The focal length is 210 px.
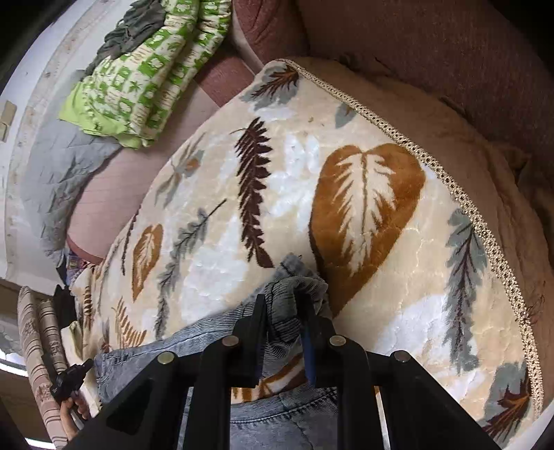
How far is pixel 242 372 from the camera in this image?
64 mm

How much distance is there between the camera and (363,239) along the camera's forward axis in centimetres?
16.8

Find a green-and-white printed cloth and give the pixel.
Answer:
[145, 76]

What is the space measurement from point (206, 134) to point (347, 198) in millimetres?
311

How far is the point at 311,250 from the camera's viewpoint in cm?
19.4

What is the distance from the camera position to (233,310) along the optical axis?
0.650ft

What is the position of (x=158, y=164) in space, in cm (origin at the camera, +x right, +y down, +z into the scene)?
(-28.5, -18.5, 41.1)

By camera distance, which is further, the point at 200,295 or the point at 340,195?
the point at 200,295

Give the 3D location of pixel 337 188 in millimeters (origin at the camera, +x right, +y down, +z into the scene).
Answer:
(54, -52, 191)

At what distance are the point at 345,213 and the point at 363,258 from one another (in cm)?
4.4

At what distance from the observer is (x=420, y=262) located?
0.136 metres

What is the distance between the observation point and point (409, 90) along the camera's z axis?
182 mm

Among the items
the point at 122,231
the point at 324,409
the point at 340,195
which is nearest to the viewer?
the point at 324,409

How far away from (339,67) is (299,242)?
0.975ft

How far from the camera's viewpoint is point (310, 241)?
0.648 ft

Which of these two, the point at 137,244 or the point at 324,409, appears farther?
the point at 137,244

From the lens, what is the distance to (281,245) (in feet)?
0.693

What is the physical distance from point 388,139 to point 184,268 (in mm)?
280
